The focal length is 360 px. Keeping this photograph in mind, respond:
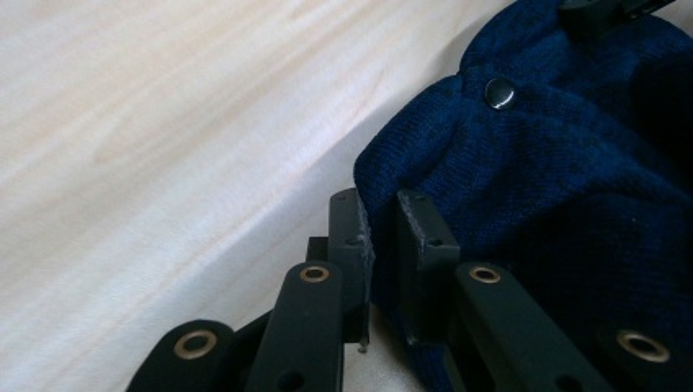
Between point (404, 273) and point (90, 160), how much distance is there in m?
0.117

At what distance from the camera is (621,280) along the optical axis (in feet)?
0.264

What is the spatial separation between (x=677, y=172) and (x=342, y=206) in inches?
4.76

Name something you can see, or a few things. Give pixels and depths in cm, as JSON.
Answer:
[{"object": "metal snap", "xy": [499, 92], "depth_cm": 12.2}]

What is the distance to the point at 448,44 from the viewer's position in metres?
0.168

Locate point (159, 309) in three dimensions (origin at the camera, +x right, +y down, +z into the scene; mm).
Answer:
(-60, 36, 113)

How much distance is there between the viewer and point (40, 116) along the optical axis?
12.9 cm

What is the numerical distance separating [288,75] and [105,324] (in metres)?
0.111

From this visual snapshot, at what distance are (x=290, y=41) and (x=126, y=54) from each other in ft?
0.217

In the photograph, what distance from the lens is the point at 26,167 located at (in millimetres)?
122

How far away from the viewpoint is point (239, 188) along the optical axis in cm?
13.0

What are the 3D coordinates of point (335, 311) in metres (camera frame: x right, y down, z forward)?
(-0.002, 0.020, 0.061)

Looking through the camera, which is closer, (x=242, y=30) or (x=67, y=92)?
(x=67, y=92)

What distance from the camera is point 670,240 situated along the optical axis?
0.267 ft

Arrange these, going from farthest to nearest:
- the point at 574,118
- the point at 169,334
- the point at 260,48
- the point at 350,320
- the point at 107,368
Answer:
the point at 260,48, the point at 574,118, the point at 107,368, the point at 350,320, the point at 169,334

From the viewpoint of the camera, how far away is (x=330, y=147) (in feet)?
0.462

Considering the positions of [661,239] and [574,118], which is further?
[574,118]

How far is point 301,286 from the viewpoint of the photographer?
6.8 cm
